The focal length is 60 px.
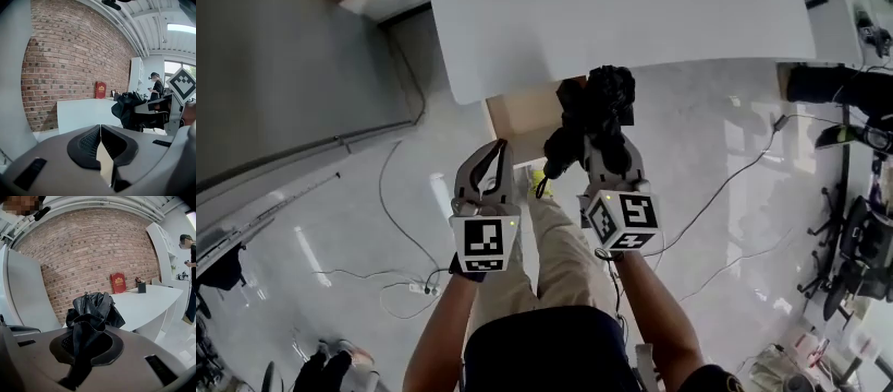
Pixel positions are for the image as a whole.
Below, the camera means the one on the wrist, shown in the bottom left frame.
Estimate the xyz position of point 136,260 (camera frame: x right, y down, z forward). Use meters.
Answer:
(0.643, -0.552, 0.815)

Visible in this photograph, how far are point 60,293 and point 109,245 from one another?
0.99 meters

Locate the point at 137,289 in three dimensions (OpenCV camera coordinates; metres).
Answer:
(0.576, -0.069, 0.777)

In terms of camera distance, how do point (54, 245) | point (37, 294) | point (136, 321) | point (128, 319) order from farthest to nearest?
1. point (54, 245)
2. point (37, 294)
3. point (128, 319)
4. point (136, 321)

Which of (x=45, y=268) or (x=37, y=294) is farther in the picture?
(x=45, y=268)

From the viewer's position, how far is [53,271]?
644 millimetres

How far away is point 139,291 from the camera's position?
1.973 feet

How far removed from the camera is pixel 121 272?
0.73m

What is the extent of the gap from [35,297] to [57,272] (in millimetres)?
437

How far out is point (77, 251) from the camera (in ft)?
2.14

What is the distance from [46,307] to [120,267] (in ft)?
3.76

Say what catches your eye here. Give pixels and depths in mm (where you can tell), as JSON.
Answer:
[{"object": "red book", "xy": [118, 283], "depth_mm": 766}, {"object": "umbrella", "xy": [92, 307]}, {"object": "small black holder", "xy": [141, 287], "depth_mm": 573}]

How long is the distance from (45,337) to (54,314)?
901 mm

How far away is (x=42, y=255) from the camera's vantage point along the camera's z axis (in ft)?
1.80

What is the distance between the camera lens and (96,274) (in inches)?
29.84

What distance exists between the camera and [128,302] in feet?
1.60

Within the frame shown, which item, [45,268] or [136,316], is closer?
[136,316]

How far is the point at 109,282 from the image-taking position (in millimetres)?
809
